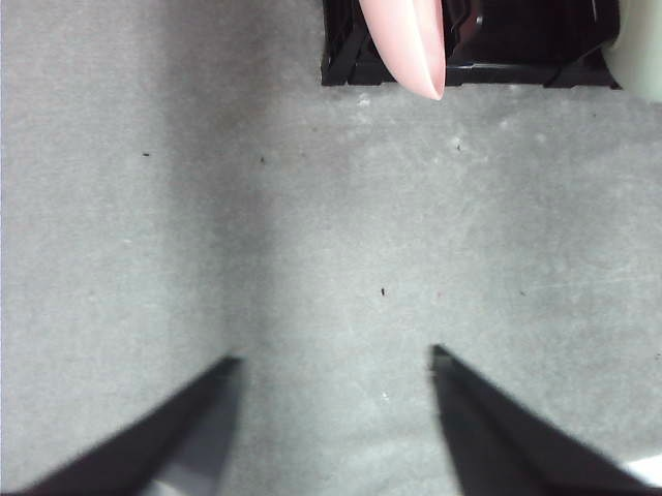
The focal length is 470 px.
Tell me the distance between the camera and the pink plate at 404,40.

Roughly 21 centimeters

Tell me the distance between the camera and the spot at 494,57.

Roughly 35 centimeters

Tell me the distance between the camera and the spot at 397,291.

Roughly 33 centimeters

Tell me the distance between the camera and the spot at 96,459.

Roughly 8 centimeters

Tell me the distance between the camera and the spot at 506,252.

Roughly 36 centimeters

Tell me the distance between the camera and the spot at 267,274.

Roughly 31 centimeters

